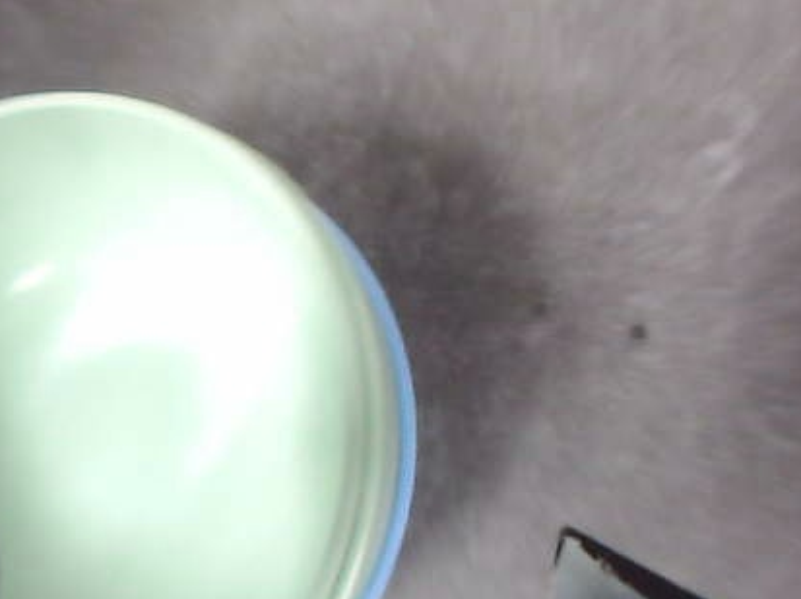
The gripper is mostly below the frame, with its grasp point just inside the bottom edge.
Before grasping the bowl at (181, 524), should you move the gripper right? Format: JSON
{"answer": false}

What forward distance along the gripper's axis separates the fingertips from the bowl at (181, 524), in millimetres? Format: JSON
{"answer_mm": 70}

